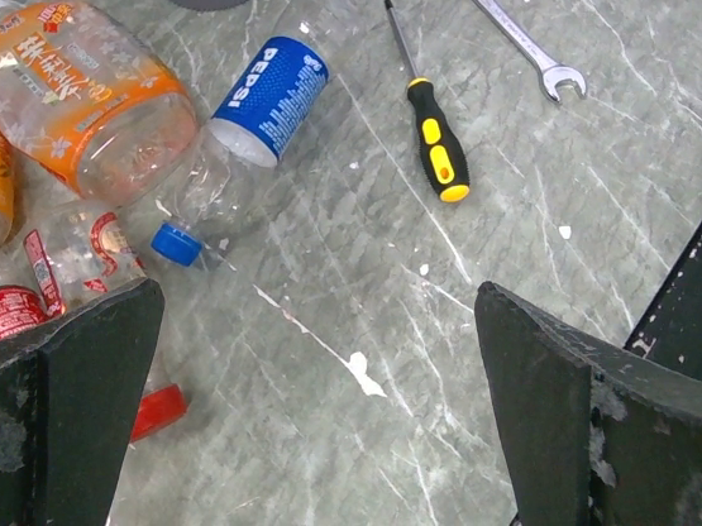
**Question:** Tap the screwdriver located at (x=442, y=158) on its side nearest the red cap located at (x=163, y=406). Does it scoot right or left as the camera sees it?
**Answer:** Right

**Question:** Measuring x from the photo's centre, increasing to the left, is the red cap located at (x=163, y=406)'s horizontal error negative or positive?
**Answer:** Positive

